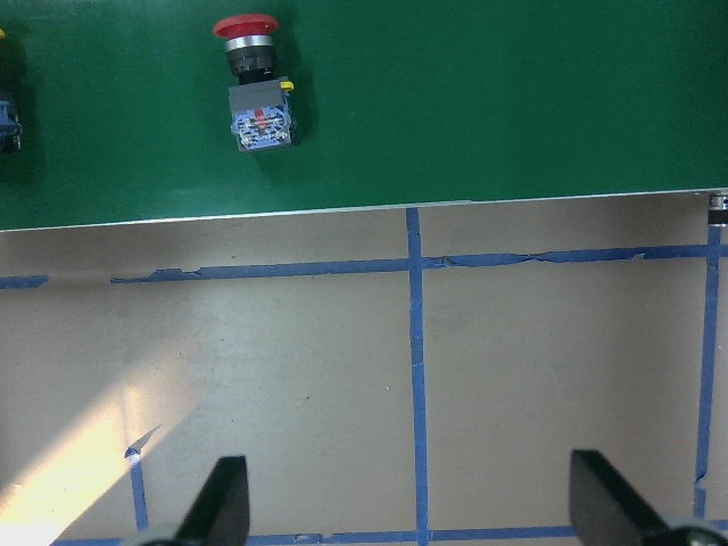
By how much, and which way, is the red cap off to the side of the gripper (cm)? Answer in JSON. Positive means right.
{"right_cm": -8.0}
on the wrist cam picture how far up or down is the red cap from where the fingers aim
Give it in cm. Answer in JSON. Count up as positive.
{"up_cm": 18.8}
How far must you still advance to be level with the red cap (cm)? Answer in JSON.
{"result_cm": 17.4}
